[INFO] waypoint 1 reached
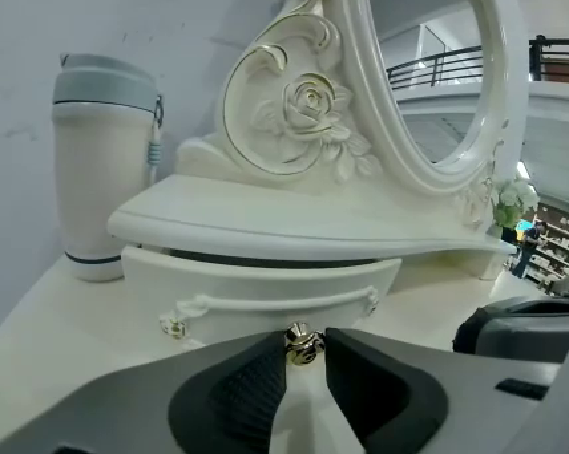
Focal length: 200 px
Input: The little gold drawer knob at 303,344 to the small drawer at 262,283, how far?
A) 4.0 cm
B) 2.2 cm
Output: A
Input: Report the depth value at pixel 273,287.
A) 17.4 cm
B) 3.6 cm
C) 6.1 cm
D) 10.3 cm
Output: D
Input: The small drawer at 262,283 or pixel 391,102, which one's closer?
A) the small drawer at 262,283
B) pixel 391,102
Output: A
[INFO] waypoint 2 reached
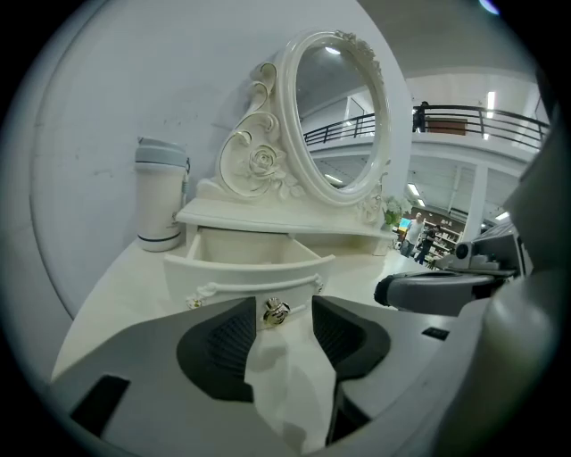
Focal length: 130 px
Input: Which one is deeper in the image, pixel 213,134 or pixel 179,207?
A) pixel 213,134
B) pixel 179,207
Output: A
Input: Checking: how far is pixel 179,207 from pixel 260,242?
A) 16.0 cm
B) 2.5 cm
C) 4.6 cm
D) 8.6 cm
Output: A
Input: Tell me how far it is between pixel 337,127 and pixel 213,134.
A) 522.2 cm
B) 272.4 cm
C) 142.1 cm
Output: A
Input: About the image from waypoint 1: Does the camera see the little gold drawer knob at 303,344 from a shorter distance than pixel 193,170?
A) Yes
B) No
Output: A
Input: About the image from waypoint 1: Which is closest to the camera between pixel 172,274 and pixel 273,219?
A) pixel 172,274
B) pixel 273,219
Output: A
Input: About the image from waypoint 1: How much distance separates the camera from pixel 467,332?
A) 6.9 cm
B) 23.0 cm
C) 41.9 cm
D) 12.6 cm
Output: A
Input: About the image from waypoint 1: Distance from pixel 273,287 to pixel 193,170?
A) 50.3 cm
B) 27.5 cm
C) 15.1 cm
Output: C
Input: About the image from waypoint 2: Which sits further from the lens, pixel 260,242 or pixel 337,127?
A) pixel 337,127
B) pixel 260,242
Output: A
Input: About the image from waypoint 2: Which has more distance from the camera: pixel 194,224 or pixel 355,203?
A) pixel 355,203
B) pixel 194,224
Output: A
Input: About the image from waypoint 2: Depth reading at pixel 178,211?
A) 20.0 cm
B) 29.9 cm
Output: A
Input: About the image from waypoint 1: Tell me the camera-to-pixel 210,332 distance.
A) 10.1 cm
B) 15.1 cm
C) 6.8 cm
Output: A
